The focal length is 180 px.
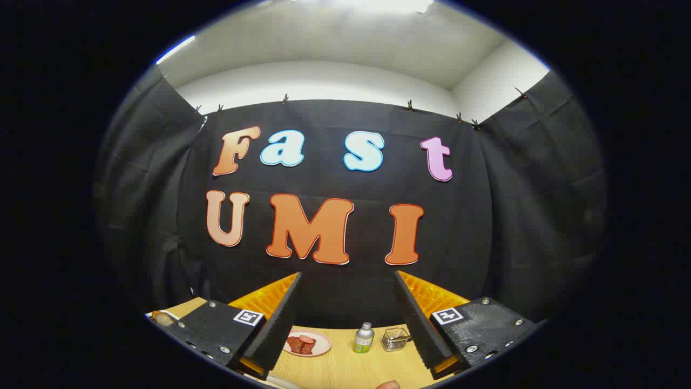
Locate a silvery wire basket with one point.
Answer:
(395, 339)

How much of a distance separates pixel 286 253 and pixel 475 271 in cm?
95.3

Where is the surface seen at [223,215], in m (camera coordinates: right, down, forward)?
(-0.649, 0.081, 0.736)

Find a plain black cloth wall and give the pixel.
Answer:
(518,216)

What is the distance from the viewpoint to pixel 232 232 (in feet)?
2.355

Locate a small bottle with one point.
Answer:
(364, 338)

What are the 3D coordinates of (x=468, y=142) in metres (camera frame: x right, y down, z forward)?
(0.749, -0.428, 0.877)

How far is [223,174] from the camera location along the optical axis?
781 millimetres

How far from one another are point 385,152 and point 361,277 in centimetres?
66.5

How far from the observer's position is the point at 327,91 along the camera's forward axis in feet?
4.705

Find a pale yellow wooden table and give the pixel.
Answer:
(345, 367)

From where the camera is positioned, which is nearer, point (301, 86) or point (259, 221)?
point (259, 221)

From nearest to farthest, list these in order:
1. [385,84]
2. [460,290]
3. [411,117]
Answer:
[460,290], [411,117], [385,84]

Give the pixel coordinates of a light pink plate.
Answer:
(319, 346)

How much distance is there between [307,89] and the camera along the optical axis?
1.403 m

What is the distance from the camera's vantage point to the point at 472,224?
0.756 meters

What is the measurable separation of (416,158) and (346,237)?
55.3 centimetres

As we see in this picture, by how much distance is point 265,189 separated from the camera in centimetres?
76.3

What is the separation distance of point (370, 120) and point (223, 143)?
882mm

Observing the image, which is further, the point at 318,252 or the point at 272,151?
the point at 272,151

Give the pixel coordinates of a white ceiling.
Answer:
[345, 48]

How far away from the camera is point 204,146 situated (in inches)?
31.94

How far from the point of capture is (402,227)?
73.8cm
